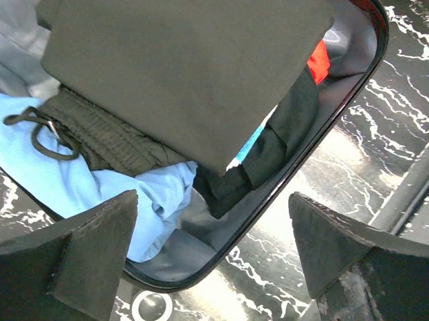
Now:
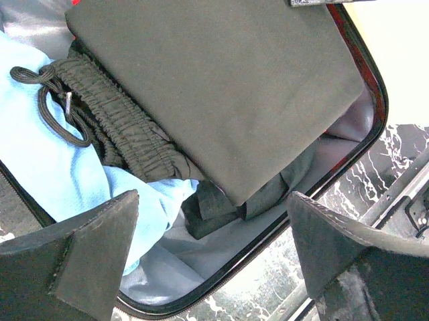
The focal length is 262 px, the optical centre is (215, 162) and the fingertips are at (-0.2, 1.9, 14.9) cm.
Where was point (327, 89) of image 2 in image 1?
[282, 33]
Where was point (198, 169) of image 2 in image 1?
[175, 152]
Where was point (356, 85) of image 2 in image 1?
[319, 16]
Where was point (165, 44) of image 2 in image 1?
[117, 53]
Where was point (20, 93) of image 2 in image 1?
[20, 134]
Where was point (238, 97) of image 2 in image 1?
[191, 75]
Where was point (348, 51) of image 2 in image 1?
out of view
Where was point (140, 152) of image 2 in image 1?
[117, 151]
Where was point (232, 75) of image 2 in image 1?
[180, 57]
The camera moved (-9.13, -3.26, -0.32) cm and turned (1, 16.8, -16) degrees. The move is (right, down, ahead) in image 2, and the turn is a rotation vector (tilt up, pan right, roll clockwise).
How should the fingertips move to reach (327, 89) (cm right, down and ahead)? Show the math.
Match in image 1: (282, 33)
Lens distortion: small
Corrected for the turn = (282, 33) rotated by (-1, -16.8, 16) degrees = (235, 56)
Parallax in x = 235 - 327 = -92 px
Pixels from centre = 235 - 215 = 20 px
Depth = (focal length * move right - pixels from centre * move ahead) / parallax = (262 * (-9.13) - 20 * (-0.32)) / (-92) = (-2392.06 - (-6.4)) / (-92) = -2385.66 / (-92) = 25.9 cm
Right of the camera = (x - centre x) * depth / focal length = (327 - 215) * 25.9 / 262 = 11.1 cm
Down from the camera = (y - centre y) * depth / focal length = (89 - 162) * 25.9 / 262 = -7.2 cm
From the fingertips = (right, down, depth) - fingertips = (11.1, -7.2, 25.9) - (-0.2, 1.9, 14.9) = (11.3, -9.1, 11.0) cm
If I closed now, would that point be between the fingertips? no
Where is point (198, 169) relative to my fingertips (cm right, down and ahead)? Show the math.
Match in image 1: (175, 152)
Lens distortion: small
Corrected for the turn = (175, 152) rotated by (-1, -16.8, 16) degrees = (96, 133)
Parallax in x = 96 - 198 = -102 px
Pixels from centre = 96 - 215 = -119 px
Depth = (focal length * move right - pixels from centre * move ahead) / parallax = (262 * (-9.13) - (-119) * (-0.32)) / (-102) = (-2392.06 - 38.08) / (-102) = -2430.14 / (-102) = 23.8 cm
Right of the camera = (x - centre x) * depth / focal length = (198 - 215) * 23.8 / 262 = -1.5 cm
Down from the camera = (y - centre y) * depth / focal length = (169 - 162) * 23.8 / 262 = 0.6 cm
From the fingertips = (right, down, depth) - fingertips = (-1.5, 0.6, 23.8) - (-0.2, 1.9, 14.9) = (-1.3, -1.3, 8.9) cm
If I closed now, would that point be between the fingertips? no
